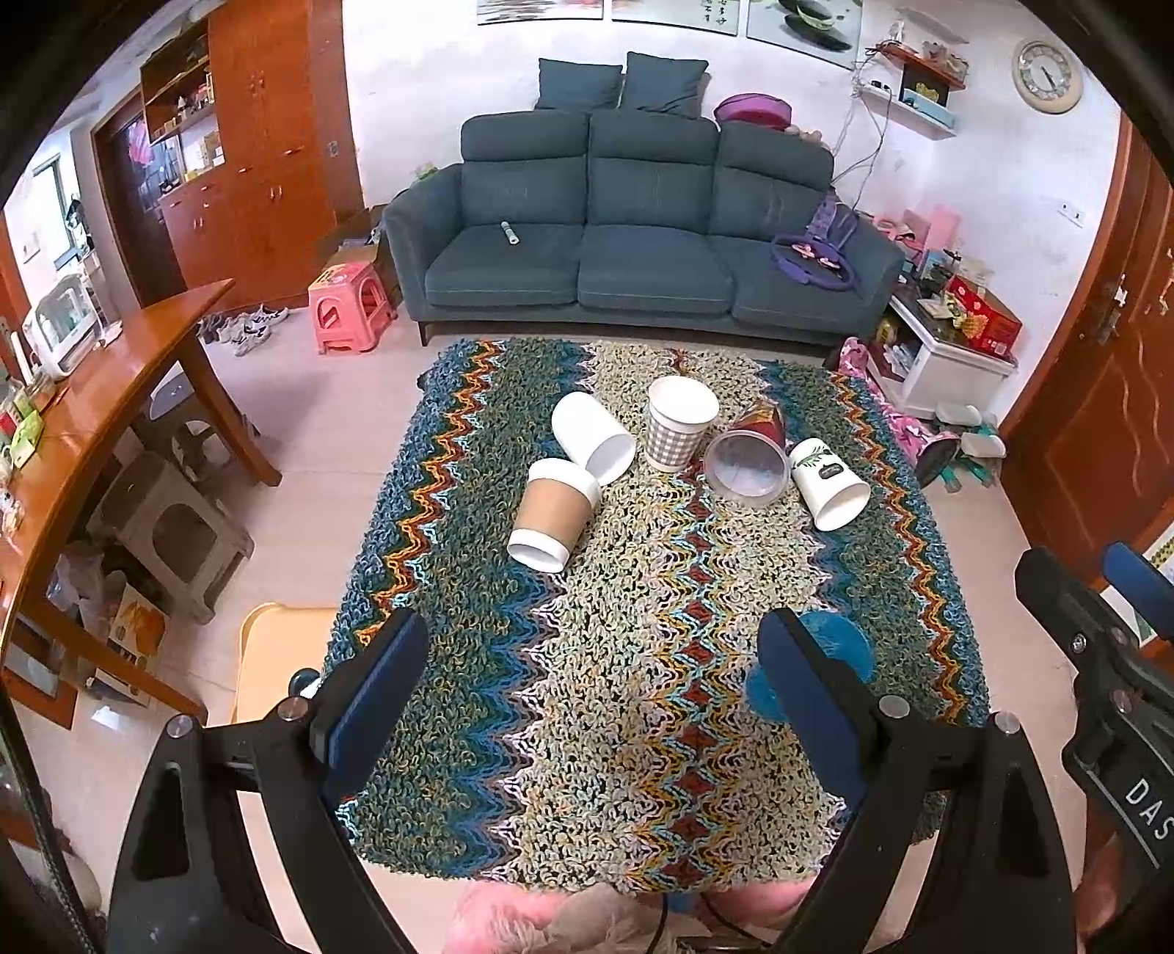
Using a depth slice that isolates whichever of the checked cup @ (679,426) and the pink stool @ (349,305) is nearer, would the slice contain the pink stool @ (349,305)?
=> no
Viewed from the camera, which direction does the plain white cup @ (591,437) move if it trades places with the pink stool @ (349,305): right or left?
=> left
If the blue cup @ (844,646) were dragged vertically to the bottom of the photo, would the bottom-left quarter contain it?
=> no
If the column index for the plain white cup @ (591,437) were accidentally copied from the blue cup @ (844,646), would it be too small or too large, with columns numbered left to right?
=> too large
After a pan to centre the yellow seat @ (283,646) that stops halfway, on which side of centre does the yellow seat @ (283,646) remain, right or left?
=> left
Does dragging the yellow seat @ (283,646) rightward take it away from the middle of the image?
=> no
